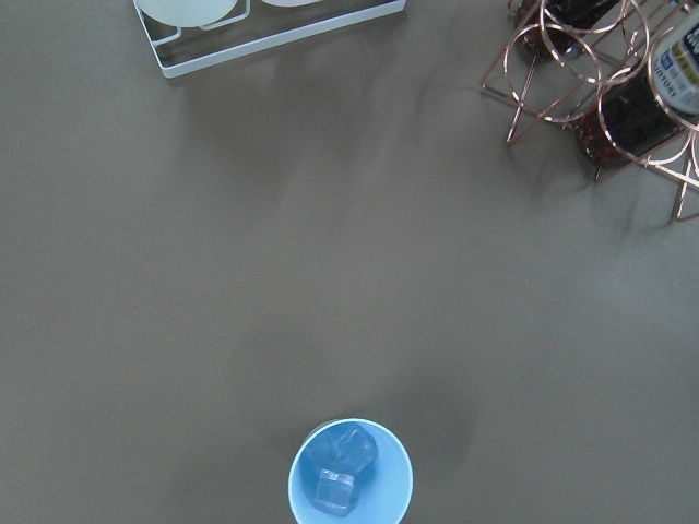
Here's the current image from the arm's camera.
Operator: Distance of the spot at (223, 263) from the lens?
Robot: 399 millimetres
Operator: Is the spot at (552, 453) at less than 600 millimetres from the camera?
Robot: yes
Operator: How far is the spot at (239, 319) from where the picture was taken?
Robot: 394 millimetres
Operator: how about the spot at (666, 466), is it farther than 300 millimetres from the camera
Robot: yes
